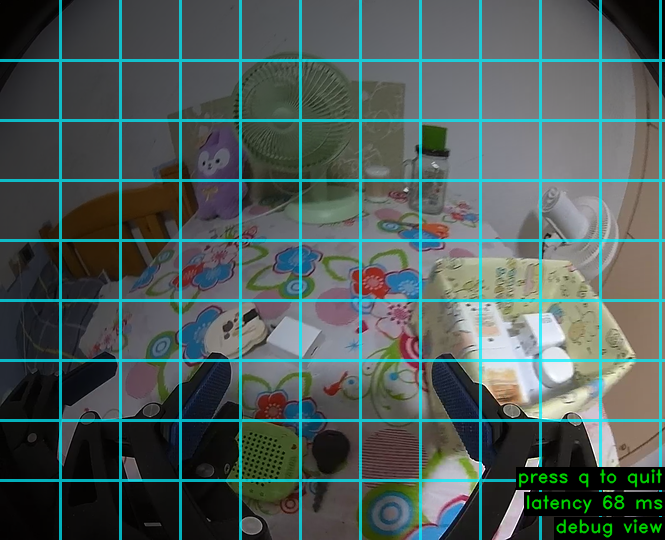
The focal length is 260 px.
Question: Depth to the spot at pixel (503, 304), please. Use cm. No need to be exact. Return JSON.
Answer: {"estimate_cm": 23}

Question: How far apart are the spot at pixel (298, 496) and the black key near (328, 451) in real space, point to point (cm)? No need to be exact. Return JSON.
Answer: {"estimate_cm": 5}

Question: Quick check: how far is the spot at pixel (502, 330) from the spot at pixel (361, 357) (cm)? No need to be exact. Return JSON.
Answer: {"estimate_cm": 14}

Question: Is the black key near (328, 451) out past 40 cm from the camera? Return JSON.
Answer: {"estimate": false}

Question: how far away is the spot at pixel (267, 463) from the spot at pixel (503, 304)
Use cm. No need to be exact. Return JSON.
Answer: {"estimate_cm": 28}

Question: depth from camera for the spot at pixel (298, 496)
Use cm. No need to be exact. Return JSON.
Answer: {"estimate_cm": 15}

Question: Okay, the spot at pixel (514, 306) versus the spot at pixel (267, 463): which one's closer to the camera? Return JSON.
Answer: {"estimate": "spot at pixel (267, 463)"}

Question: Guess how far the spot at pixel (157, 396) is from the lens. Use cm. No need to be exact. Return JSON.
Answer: {"estimate_cm": 22}

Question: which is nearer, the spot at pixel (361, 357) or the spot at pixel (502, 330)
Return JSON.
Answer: {"estimate": "spot at pixel (502, 330)"}

